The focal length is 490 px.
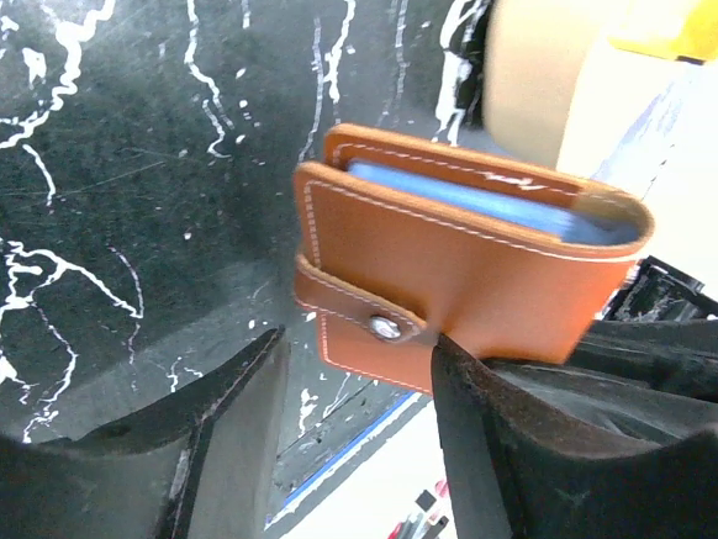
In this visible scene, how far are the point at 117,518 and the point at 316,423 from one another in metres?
0.225

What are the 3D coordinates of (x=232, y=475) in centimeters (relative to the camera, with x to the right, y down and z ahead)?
(-2.3, 3.8, 8.8)

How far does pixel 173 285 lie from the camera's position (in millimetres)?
136

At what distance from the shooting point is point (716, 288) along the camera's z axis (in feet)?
2.290

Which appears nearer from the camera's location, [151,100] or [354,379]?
[151,100]

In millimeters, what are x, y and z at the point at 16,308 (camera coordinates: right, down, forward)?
(-75, 9, 106)

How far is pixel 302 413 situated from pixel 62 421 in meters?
0.133

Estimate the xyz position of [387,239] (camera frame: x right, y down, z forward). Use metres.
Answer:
(0.007, -0.007, 0.114)

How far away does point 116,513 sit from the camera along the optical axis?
54 millimetres

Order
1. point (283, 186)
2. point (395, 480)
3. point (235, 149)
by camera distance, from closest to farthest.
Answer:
point (235, 149)
point (283, 186)
point (395, 480)

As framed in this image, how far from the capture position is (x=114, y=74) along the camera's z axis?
0.309ft

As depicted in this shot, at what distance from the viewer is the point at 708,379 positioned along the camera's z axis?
0.132m

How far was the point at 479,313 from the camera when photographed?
12.4cm

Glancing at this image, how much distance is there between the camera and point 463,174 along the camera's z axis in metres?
0.105

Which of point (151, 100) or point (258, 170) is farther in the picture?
point (258, 170)

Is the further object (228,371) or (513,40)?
(513,40)

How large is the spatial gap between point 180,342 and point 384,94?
0.102 m

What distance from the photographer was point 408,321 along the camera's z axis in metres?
0.134

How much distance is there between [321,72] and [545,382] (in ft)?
0.351

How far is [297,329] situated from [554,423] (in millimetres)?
135

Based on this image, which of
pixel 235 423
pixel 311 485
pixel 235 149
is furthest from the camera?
pixel 311 485

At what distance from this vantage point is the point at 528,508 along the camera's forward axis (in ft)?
0.198

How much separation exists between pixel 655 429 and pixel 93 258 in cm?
14.7
